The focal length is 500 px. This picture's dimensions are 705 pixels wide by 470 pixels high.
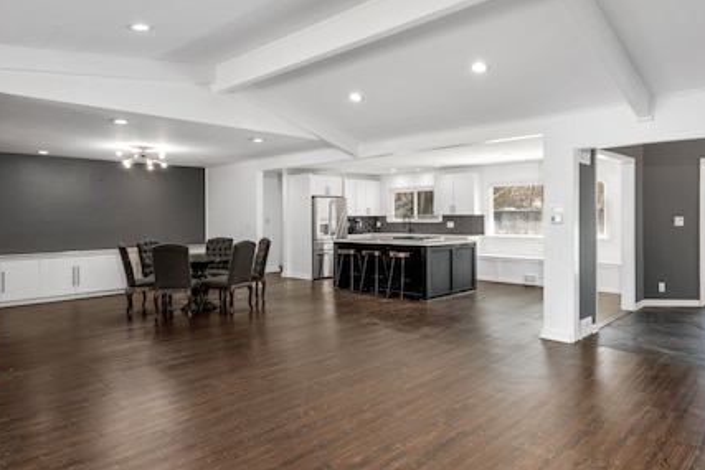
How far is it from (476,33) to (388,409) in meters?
3.05

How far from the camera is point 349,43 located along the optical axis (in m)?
3.91

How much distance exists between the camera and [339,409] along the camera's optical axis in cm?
350

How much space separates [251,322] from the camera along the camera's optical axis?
6327 millimetres

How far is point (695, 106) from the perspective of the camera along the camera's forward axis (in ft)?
13.7

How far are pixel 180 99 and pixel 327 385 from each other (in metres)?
3.39

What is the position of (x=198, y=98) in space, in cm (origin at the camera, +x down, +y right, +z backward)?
(-151, -167, -555)

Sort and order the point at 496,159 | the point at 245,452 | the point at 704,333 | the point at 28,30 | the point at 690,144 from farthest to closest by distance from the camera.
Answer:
the point at 496,159
the point at 690,144
the point at 704,333
the point at 28,30
the point at 245,452

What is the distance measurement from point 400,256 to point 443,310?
138 cm

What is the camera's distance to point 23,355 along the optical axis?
16.5 ft

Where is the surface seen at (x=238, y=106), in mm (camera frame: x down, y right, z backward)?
(-1528, -1334, -5954)

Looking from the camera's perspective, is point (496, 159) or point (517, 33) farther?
point (496, 159)

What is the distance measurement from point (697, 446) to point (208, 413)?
3.03 meters

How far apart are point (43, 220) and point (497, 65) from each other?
7723mm

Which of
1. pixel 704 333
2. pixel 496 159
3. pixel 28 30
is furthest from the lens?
pixel 496 159

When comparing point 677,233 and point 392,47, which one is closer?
point 392,47

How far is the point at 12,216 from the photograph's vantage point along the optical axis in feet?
27.2

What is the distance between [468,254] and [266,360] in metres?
4.79

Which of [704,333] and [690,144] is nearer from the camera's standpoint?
[704,333]

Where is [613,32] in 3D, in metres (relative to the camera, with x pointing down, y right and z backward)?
(-1.54, 1.98, -3.64)

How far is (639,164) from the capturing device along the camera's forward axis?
695cm

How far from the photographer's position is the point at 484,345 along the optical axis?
5079mm

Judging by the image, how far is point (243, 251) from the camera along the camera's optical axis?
6.78 m
